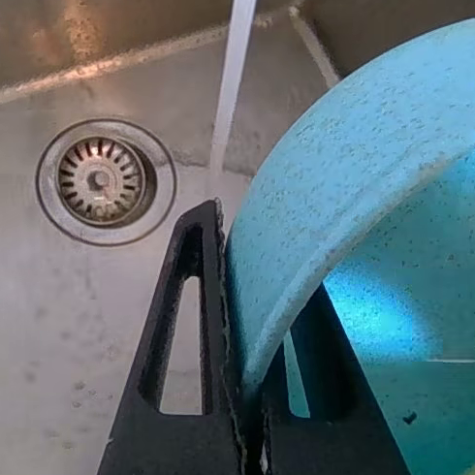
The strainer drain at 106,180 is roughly twelve centimetres across.
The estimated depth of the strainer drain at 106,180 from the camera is fifty-four centimetres.
